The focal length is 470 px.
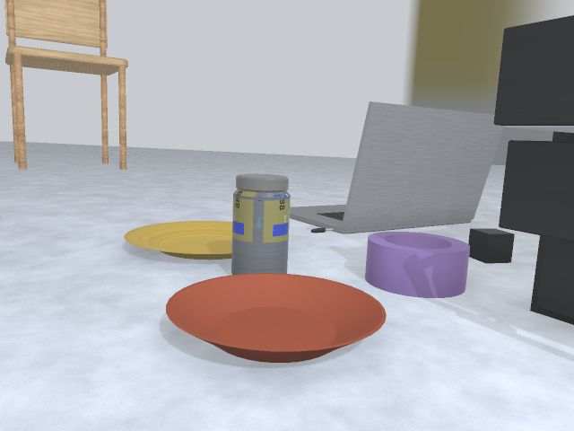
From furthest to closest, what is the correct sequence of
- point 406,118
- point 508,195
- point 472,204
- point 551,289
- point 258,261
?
point 472,204
point 406,118
point 258,261
point 551,289
point 508,195

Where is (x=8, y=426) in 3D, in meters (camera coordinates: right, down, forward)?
(-0.147, 0.111, 0.246)

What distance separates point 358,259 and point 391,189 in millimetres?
228

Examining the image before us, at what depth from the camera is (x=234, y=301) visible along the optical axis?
0.423 meters

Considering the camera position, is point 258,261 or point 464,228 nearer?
point 258,261

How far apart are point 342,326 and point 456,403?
4.52 inches

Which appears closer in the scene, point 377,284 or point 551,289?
point 551,289

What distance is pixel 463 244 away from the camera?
52.1 centimetres

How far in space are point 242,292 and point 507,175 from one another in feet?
0.816

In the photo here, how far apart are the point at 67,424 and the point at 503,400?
256mm

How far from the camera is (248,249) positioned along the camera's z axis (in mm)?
494

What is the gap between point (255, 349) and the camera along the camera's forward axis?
0.957 ft

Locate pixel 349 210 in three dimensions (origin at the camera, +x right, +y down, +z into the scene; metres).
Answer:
(0.104, -0.008, 0.784)

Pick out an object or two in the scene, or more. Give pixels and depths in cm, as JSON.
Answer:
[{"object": "plate", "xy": [275, 315], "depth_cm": 40.6}]

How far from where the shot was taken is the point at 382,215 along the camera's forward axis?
0.831 meters

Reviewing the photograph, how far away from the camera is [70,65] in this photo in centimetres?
200.9

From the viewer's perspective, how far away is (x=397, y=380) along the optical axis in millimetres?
312

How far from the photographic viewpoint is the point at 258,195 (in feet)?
1.591
